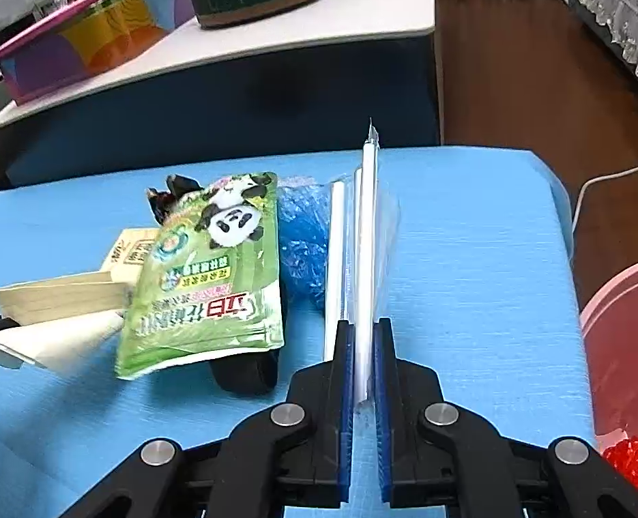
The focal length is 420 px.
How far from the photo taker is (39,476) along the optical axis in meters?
0.19

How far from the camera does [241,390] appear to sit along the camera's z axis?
20.1cm

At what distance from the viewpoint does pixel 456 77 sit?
104.8 centimetres

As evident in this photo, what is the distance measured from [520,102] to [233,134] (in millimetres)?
849

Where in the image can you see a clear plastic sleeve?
(370, 235)

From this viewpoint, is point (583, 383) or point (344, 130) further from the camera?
point (344, 130)

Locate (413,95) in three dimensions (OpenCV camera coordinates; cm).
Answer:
(6.8, -11.9, 28.5)

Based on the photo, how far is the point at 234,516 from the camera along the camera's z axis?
0.176 ft

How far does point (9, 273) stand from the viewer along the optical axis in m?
0.34

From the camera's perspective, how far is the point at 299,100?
0.31 metres

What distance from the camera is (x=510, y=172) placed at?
276 millimetres

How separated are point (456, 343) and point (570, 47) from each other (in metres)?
1.37

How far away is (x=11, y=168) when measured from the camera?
45.9cm

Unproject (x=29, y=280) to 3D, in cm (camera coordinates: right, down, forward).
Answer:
(-27.6, 2.4, 32.8)

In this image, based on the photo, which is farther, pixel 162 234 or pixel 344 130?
pixel 344 130

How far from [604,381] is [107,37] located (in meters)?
0.57

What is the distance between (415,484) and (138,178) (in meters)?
0.40

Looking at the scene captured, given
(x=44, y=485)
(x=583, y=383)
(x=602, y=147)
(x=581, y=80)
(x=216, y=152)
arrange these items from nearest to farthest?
(x=583, y=383) < (x=44, y=485) < (x=216, y=152) < (x=602, y=147) < (x=581, y=80)
